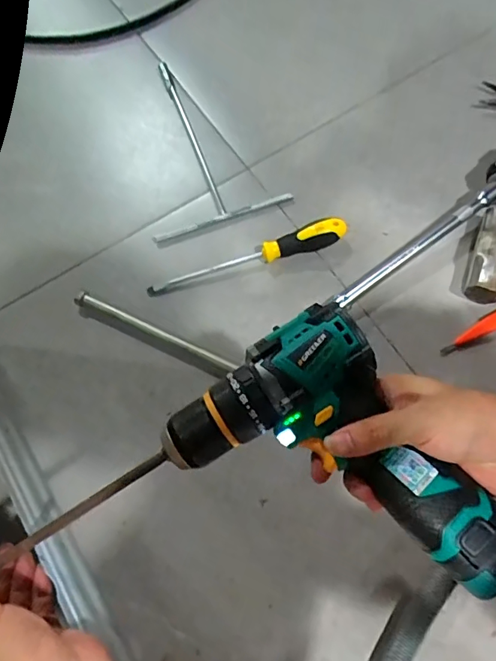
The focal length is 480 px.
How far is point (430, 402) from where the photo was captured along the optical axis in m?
0.297

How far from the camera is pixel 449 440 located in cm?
28.2

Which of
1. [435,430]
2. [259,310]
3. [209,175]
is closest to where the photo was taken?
[435,430]

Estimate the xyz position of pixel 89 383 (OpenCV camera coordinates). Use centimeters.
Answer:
(-18.2, 6.1, 55.5)

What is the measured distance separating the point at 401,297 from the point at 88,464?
15.57 inches

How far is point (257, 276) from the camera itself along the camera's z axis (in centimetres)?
58.5

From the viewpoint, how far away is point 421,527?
0.300 meters

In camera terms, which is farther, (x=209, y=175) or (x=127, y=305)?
(x=209, y=175)

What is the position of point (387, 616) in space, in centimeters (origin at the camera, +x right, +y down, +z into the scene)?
(13.0, 26.8, 45.2)

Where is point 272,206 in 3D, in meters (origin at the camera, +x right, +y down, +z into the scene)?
(0.032, -0.159, 0.621)

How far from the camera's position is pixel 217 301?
0.577 metres

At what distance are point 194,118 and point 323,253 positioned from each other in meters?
0.274

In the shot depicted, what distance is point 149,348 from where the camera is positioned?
0.565 meters

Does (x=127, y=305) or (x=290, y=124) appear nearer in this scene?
(x=127, y=305)

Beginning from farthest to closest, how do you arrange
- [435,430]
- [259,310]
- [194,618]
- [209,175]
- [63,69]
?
[63,69] > [209,175] > [259,310] > [194,618] > [435,430]

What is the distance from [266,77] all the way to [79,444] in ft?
1.726

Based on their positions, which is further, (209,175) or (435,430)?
(209,175)

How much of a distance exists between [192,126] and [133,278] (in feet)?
0.802

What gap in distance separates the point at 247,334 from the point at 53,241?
294 millimetres

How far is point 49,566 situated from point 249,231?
0.422m

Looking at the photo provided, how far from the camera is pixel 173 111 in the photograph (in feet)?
2.238

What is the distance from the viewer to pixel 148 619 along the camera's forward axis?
0.467 meters

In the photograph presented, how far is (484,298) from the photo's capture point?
21.44 inches
